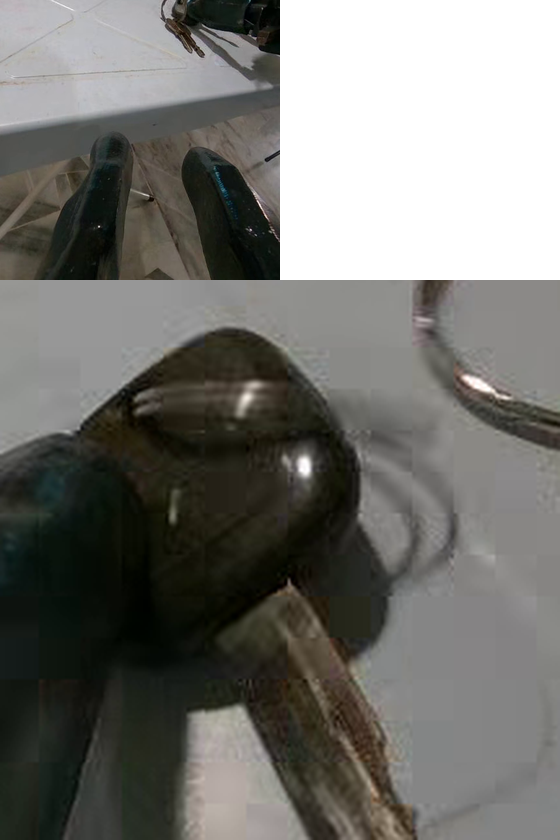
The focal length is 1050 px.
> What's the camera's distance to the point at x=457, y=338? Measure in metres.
0.129 m
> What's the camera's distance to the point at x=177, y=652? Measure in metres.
0.106 m
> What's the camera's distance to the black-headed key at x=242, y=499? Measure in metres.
0.103 m
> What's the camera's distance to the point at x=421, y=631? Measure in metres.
0.107 m
